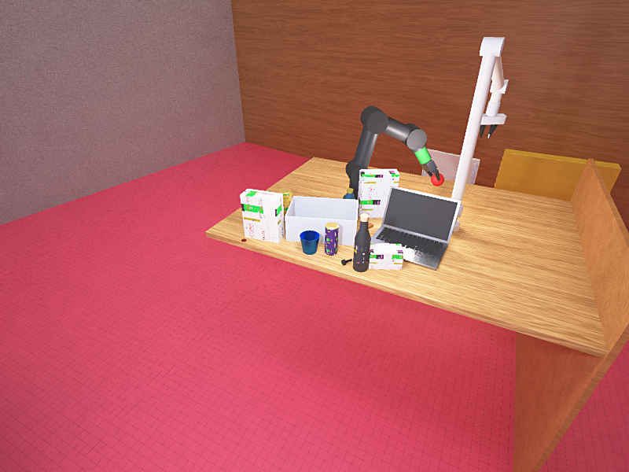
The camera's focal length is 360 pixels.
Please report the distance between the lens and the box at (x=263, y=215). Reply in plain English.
I'd estimate 1.48 m.
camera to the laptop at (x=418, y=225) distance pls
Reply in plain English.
The depth is 1.56 m.
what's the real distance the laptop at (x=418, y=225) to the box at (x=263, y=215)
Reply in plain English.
Somewhere around 0.68 m.
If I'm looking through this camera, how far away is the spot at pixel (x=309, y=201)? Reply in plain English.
Around 1.66 m.
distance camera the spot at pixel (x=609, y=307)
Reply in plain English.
1.11 m from the camera.
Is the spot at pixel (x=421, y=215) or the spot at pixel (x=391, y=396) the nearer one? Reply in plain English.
The spot at pixel (x=421, y=215), by the look of it.
